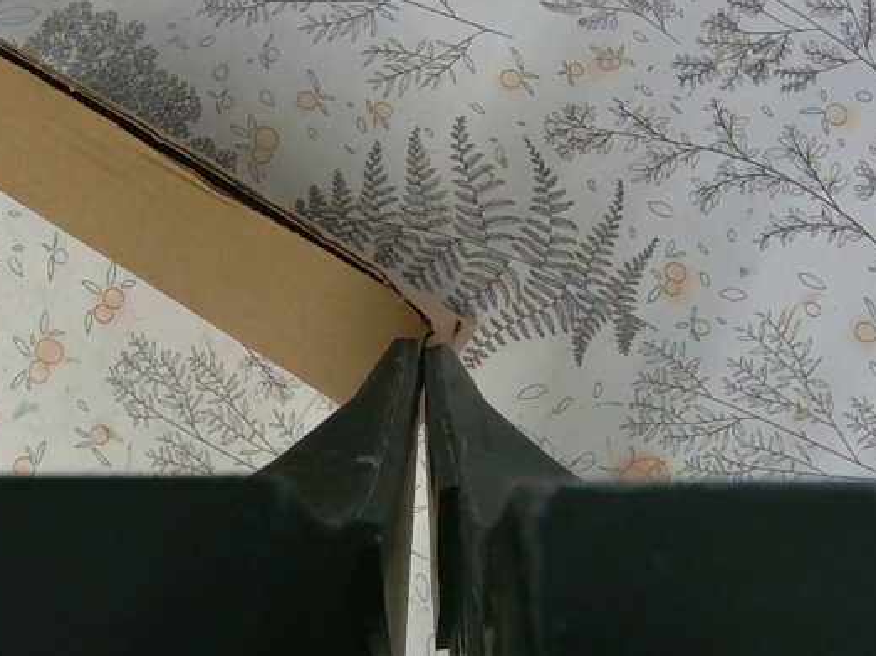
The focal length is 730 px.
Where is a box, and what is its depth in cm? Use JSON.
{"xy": [217, 245], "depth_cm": 17.3}
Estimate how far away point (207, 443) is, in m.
0.306
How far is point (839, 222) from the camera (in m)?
0.294
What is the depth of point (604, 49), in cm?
30.7
